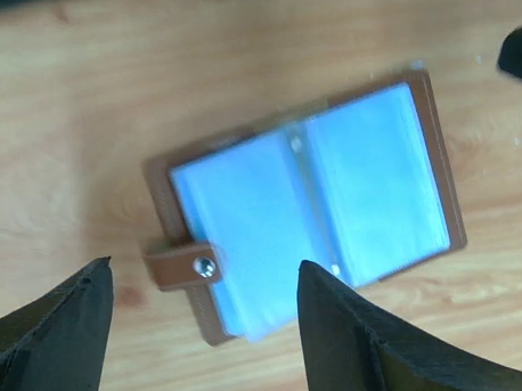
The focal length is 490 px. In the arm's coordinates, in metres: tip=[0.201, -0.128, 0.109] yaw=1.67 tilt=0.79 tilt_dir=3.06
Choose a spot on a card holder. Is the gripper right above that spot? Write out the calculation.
Card holder: at (318, 186)
Spot straight below the gripper: (168, 220)
Gap right in the picture ≈ 0.077 m
Gap up in the picture ≈ 0.018 m
Picture right, in the arm's axes = (cos(yaw), sin(yaw)) = (cos(1.67), sin(1.67)) = (-0.099, 0.995)
Picture up, in the arm's axes = (-sin(yaw), cos(yaw)) = (-0.995, -0.099)
Move = gap right × picture right + gap up × picture up = 0.077 × (-0.099, 0.995) + 0.018 × (-0.995, -0.099) = (-0.026, 0.075) m
Goal = tip + move = (0.201, -0.128) + (-0.026, 0.075) = (0.175, -0.053) m
Distance to move = √((-0.026)² + 0.075²) = 0.079 m
Lined up (within 0.02 m)? 0.079 ≥ 0.02, so no
